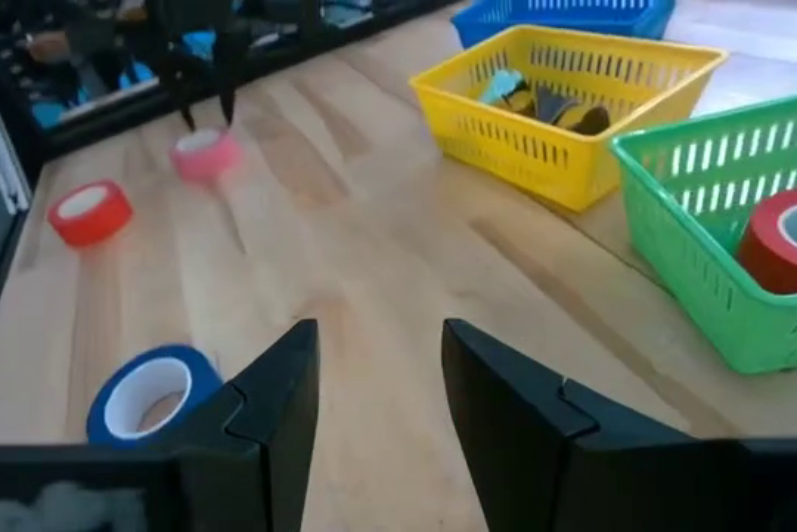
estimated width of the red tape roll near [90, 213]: 2.3 inches
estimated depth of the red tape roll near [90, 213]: 15.0 inches
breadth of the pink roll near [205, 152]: 2.2 inches
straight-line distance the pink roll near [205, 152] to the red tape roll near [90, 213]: 4.2 inches
